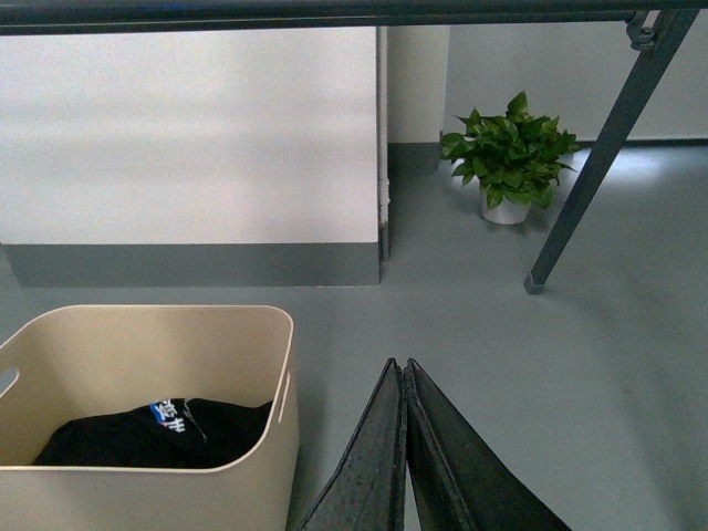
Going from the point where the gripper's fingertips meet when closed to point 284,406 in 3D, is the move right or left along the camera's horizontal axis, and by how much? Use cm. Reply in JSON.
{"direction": "left", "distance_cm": 9.0}

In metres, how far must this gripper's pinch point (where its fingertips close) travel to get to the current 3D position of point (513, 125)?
1.36

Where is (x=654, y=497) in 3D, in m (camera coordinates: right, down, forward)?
(0.422, 0.319, 0.614)

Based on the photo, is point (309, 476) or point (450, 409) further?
point (309, 476)

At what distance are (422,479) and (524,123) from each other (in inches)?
55.36

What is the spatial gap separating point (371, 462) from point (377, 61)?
87.6cm

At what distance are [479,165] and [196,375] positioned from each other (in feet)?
3.32

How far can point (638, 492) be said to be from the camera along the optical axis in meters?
0.62

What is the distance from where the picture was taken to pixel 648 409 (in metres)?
0.75

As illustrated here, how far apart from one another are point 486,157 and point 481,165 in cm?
2.8

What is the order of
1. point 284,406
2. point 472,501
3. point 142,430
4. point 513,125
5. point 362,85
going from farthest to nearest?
point 513,125 → point 362,85 → point 142,430 → point 284,406 → point 472,501

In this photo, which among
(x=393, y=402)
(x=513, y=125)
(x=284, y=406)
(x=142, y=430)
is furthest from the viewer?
(x=513, y=125)

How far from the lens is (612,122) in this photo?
678 mm

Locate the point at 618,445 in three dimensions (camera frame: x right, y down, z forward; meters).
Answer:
(0.419, 0.276, 0.690)

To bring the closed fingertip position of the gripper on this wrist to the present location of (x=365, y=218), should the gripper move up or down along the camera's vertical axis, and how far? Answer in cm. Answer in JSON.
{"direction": "up", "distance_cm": 14.1}

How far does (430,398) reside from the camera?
0.08 meters

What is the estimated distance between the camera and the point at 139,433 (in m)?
0.66

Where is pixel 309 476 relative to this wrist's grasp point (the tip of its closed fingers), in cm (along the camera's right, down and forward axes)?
(-7.5, 28.2, 54.9)

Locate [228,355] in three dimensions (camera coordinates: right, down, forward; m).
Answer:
(-0.190, 0.128, 0.666)

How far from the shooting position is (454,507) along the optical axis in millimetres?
63

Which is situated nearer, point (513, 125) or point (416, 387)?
point (416, 387)

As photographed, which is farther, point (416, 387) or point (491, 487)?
point (416, 387)

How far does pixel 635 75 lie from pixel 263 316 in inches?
24.61

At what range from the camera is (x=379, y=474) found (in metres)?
0.07

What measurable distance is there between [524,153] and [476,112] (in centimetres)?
23.0

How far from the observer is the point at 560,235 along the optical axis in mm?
882

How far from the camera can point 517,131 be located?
1.30 metres
